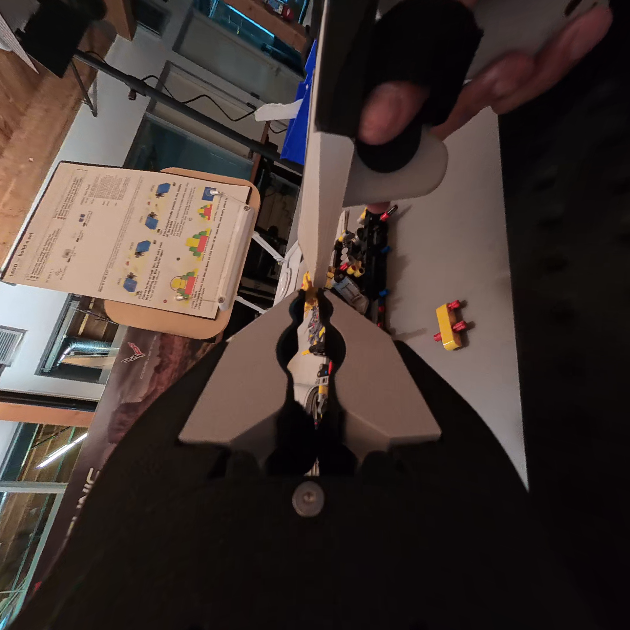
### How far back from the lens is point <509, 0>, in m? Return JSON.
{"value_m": 0.10}

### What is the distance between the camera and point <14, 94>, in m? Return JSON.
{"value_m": 2.95}

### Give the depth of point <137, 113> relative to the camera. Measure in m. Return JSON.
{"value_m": 3.69}

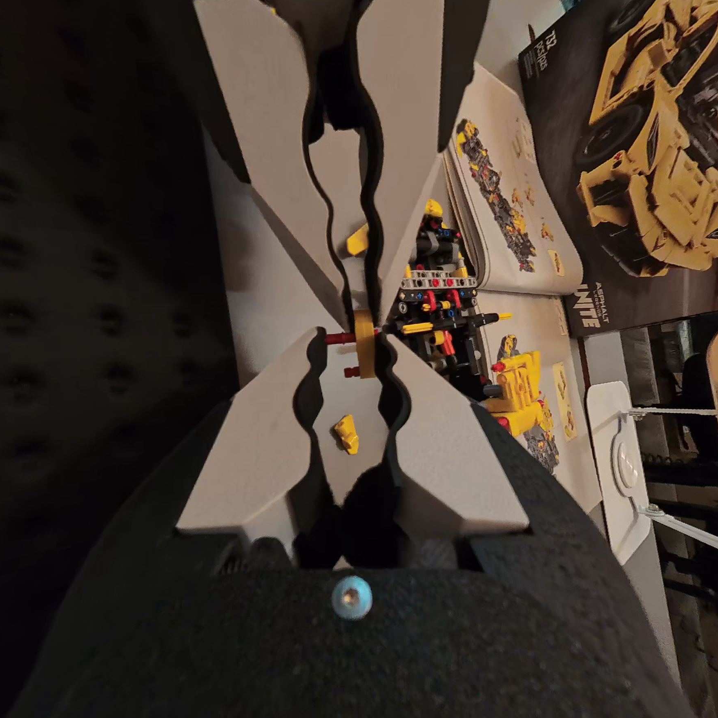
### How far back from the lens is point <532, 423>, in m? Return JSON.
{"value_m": 0.21}

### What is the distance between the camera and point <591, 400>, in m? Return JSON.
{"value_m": 0.42}

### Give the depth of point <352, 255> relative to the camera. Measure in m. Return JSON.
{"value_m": 0.23}

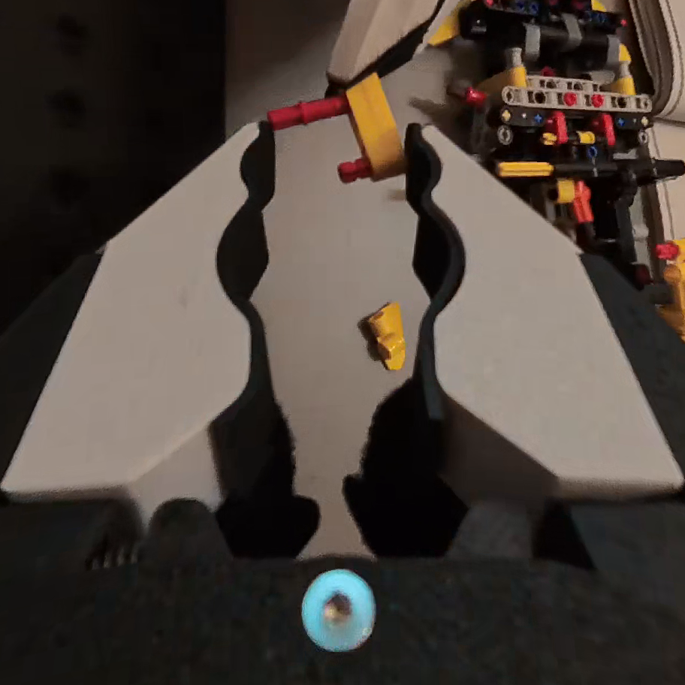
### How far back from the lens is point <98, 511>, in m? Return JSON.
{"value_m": 0.07}

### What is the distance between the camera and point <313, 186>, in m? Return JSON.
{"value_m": 0.21}

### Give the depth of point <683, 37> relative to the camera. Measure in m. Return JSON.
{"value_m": 0.28}

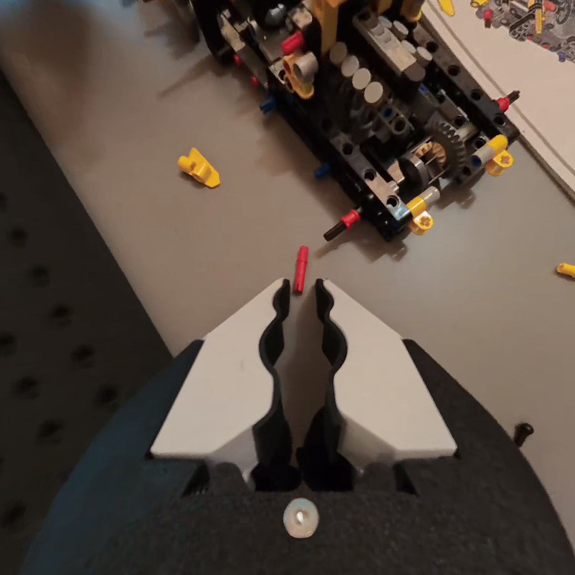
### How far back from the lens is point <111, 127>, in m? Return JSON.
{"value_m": 0.18}

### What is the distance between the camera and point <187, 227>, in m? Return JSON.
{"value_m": 0.17}

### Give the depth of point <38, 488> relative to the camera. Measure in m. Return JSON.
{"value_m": 0.12}

